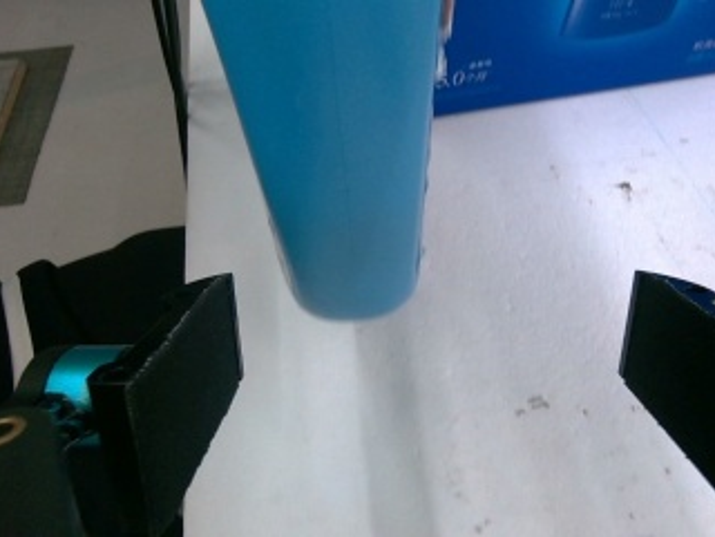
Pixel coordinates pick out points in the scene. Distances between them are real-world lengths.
Q: distance between pixel (90, 218) and pixel (707, 327)? Best guess: 1.540 m.
Which one is closer up, pixel (331, 341) or pixel (707, 327)? Pixel (707, 327), I think.
Need the camera-distance difference: pixel (25, 121) minus pixel (394, 439). Just about 1.404 m.
Tell me the distance from the camera to pixel (90, 218). I'd say 1.383 m.
Give me the depth of pixel (651, 61). It's roughly 0.291 m from the lens.
